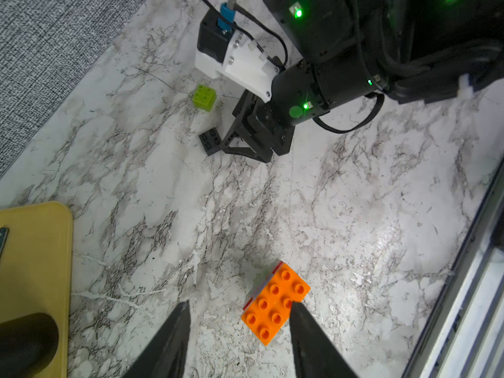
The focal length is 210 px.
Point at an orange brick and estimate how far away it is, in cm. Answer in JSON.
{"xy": [266, 314], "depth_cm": 19.0}
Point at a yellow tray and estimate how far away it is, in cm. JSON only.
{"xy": [31, 282], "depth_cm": 32.4}
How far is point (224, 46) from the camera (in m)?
0.216
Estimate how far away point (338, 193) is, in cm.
32.8
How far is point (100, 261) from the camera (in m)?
0.328
